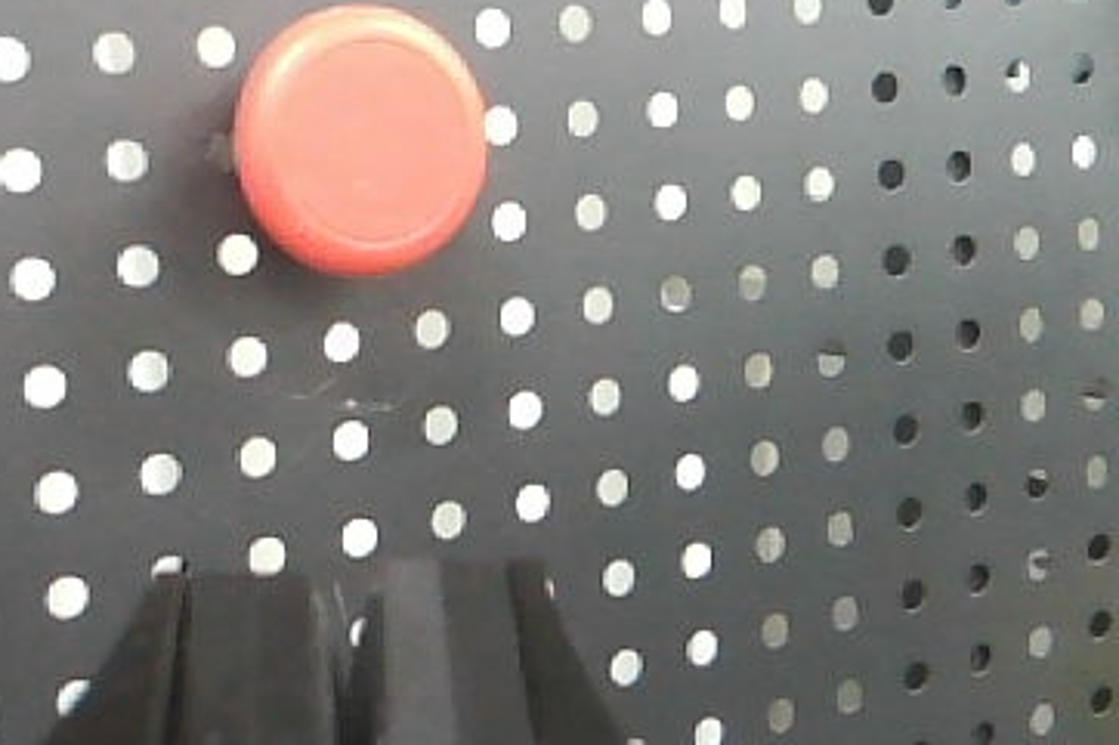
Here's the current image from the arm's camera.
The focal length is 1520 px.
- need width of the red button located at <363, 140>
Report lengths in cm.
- From the image, the width of the red button located at <363, 140> is estimated at 3.8 centimeters.
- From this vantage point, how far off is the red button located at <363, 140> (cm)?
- The z-distance from the camera to the red button located at <363, 140> is 22.5 centimeters.
